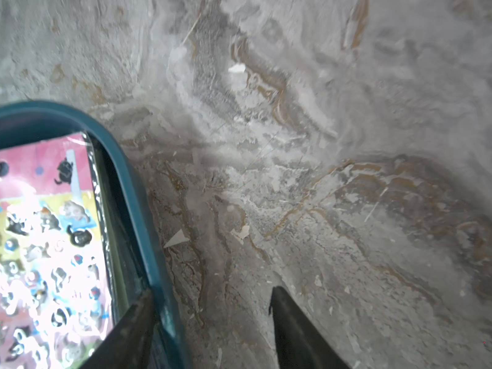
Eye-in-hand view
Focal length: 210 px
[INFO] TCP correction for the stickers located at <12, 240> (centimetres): 11 left, 1 up
